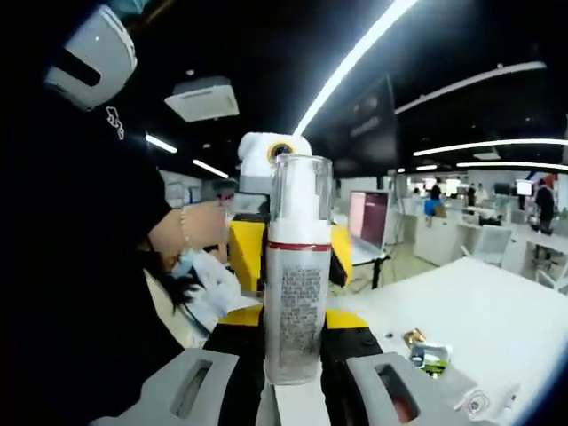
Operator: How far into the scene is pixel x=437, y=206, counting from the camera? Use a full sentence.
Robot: Measured from the camera, pixel x=437, y=206 is 2.367 m away.
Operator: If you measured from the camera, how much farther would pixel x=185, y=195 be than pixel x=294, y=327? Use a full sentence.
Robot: The extra depth of pixel x=185, y=195 over pixel x=294, y=327 is 4.806 m.
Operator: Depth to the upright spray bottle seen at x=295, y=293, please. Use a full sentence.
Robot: The upright spray bottle seen at x=295, y=293 lies at roughly 0.081 m from the camera.
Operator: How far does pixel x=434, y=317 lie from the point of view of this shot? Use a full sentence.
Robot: The depth at pixel x=434, y=317 is 0.409 m.
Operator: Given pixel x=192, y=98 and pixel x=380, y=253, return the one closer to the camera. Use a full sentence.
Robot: Looking at pixel x=192, y=98 and pixel x=380, y=253, what sits nearer the lens is pixel x=380, y=253.
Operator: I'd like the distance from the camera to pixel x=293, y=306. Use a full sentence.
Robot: The depth of pixel x=293, y=306 is 0.079 m.
